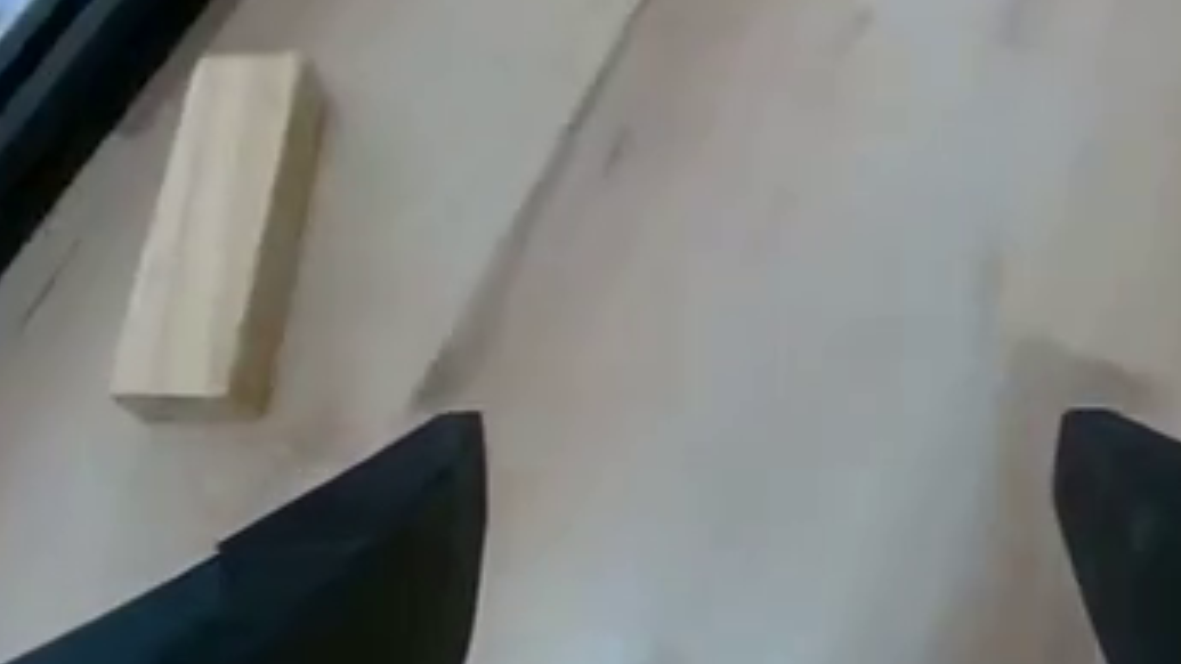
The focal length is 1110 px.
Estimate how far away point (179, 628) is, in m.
0.06
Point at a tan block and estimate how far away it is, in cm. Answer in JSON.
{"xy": [220, 234], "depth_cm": 21.6}
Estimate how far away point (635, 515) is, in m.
0.20
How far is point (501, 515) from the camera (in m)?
0.20
